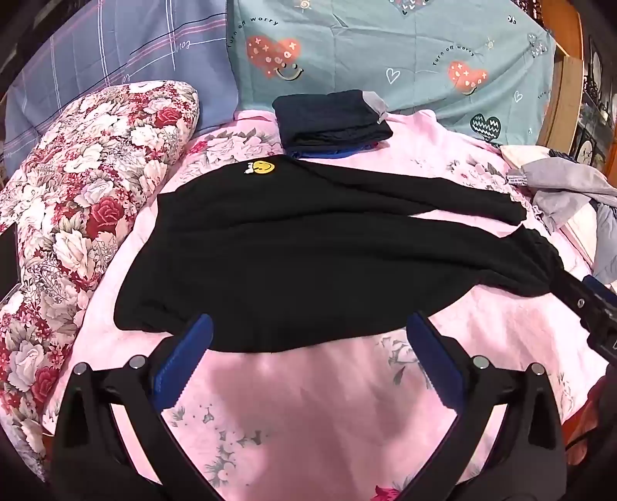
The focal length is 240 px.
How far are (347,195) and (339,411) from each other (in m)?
0.306

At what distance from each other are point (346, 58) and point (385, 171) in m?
0.363

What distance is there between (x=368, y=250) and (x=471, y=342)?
174 millimetres

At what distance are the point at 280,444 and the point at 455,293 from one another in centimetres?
25.1

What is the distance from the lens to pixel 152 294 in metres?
0.223

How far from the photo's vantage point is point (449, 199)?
37.4 centimetres

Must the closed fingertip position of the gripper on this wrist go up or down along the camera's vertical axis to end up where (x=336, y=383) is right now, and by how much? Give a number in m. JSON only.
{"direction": "down", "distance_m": 0.087}

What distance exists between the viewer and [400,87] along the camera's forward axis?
54.3 cm

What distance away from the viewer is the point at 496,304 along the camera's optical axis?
9.37 inches

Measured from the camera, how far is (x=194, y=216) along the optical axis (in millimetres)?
321

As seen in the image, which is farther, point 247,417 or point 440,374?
point 247,417

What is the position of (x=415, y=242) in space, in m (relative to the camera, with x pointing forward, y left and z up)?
(0.302, -0.147, 0.005)

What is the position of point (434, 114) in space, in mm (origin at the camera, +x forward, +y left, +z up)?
(550, -373, 388)

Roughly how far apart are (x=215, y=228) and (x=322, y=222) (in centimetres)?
15.2

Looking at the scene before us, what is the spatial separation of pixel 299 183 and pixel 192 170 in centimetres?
23.2

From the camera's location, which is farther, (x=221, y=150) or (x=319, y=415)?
(x=221, y=150)

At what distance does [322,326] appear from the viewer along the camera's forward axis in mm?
223

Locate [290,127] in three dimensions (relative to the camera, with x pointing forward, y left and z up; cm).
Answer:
(41.5, 3.4, 22.7)

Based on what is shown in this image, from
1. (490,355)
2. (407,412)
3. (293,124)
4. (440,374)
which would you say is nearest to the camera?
(440,374)

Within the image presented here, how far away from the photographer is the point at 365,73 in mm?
523

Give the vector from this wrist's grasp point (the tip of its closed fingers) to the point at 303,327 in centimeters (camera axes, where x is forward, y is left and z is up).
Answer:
(9.1, 0.4, -4.5)

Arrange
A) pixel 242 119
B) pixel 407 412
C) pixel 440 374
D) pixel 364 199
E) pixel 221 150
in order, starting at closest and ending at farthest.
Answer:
pixel 440 374 < pixel 407 412 < pixel 364 199 < pixel 221 150 < pixel 242 119

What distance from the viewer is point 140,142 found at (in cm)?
34.6

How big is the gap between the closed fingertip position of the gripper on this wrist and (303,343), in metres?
0.100

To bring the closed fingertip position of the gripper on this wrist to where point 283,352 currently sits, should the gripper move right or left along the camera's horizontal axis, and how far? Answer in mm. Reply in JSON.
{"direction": "left", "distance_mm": 23}

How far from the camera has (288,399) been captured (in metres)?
0.173

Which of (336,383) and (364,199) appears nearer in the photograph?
(336,383)
